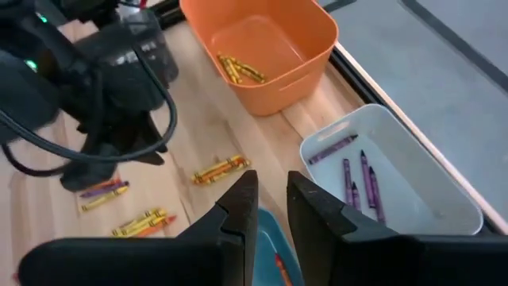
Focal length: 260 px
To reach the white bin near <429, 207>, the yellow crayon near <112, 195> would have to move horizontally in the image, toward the right.
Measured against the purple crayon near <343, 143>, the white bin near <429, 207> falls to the right in the image.
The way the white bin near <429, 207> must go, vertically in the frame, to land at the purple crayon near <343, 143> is up.
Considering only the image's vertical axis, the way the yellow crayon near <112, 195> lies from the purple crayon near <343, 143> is down.
